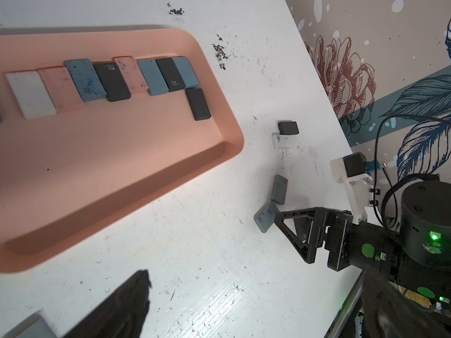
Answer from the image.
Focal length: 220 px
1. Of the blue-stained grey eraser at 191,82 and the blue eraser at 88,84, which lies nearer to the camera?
The blue eraser sits closer.
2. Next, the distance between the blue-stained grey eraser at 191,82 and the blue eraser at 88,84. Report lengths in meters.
About 0.128 m.
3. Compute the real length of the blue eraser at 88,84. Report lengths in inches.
I make the blue eraser at 88,84 about 1.9 in.
